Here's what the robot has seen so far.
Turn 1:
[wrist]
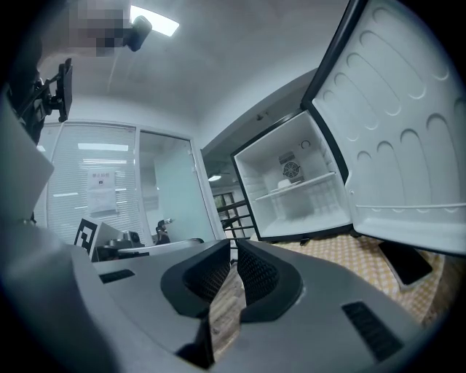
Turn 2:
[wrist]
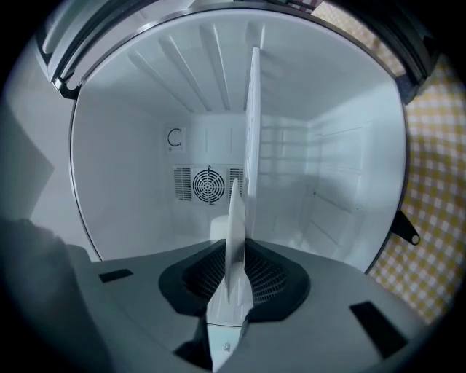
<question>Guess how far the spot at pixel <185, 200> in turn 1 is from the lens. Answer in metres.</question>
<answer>1.5 meters</answer>
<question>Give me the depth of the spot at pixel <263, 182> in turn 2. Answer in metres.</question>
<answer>0.3 meters</answer>
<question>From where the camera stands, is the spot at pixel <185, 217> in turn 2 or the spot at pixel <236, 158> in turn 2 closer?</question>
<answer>The spot at pixel <236, 158> in turn 2</answer>
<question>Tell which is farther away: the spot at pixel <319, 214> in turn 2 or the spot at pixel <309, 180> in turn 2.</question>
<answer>The spot at pixel <309, 180> in turn 2</answer>
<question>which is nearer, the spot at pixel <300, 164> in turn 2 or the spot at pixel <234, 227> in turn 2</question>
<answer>The spot at pixel <234, 227> in turn 2</answer>
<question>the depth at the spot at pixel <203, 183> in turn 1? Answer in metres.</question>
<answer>1.8 meters</answer>
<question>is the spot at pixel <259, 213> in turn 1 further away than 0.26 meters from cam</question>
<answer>Yes</answer>
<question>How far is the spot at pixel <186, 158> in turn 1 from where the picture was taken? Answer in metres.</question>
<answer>1.8 meters</answer>
